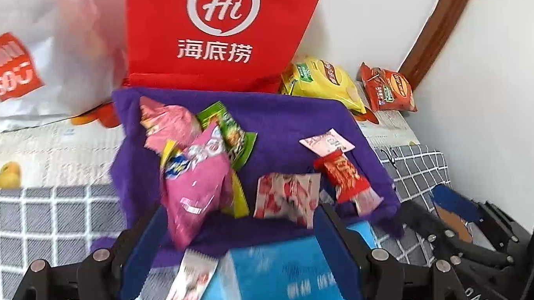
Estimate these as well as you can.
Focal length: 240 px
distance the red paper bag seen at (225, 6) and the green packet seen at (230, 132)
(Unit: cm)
14.9 centimetres

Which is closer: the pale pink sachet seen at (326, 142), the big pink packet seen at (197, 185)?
the big pink packet

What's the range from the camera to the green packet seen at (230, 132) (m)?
0.267 metres

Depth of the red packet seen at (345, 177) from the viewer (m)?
0.275 metres

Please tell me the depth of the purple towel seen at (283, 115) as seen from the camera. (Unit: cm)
36.1 centimetres

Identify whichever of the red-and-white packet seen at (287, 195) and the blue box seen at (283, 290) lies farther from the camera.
the red-and-white packet

